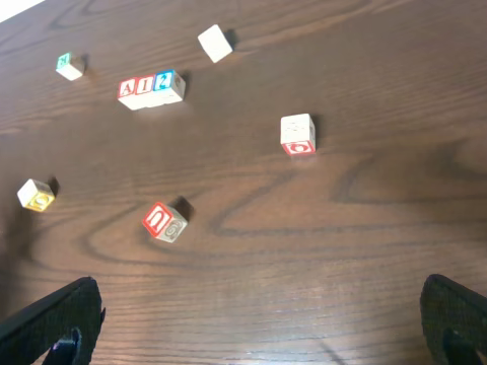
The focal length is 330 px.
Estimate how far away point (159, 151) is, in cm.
42.9
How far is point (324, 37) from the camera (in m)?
0.39
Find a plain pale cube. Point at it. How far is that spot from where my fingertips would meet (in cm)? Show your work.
Where the fingertips would meet: pixel (255, 301), depth ≈ 9.5 cm
Plain pale cube: pixel (297, 127), depth ≈ 33.0 cm
Ahead = object depth - fingertip depth = 33.0 - 9.5 = 23.5 cm
Right of the fingertips ≈ 4.2 cm
Down from the fingertips ≈ -8.9 cm
Distance = sqrt(ahead^2 + right^2 + down^2) = sqrt(23.5^2 + 4.2^2 + (-8.9)^2) = 25.5 cm
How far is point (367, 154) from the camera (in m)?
0.32
